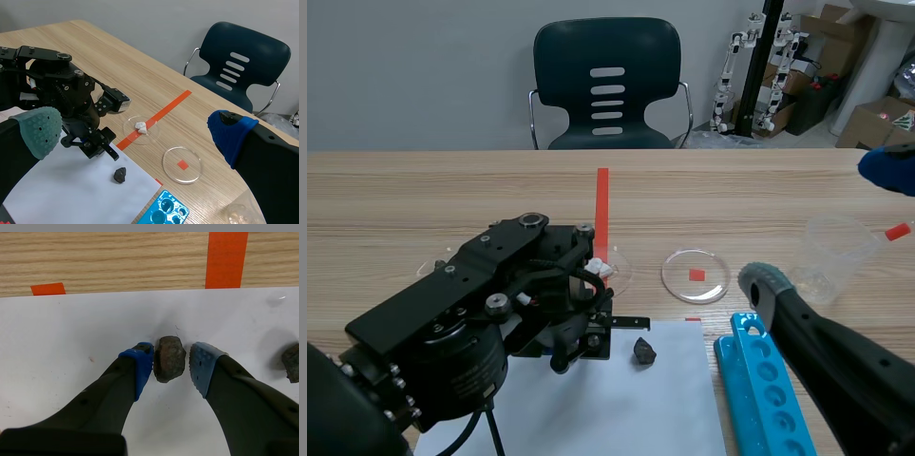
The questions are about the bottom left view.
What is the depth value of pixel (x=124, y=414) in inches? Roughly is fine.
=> 4 in
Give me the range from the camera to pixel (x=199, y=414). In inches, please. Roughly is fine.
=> 6 in
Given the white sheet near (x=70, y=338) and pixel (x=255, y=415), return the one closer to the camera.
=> pixel (x=255, y=415)
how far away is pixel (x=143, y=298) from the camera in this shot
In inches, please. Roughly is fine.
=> 4 in
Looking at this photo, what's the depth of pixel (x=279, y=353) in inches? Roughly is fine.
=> 5 in
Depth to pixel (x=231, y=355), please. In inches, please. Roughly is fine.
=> 5 in
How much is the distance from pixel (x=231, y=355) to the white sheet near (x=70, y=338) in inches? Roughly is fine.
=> 4 in
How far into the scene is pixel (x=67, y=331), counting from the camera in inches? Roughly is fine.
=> 5 in
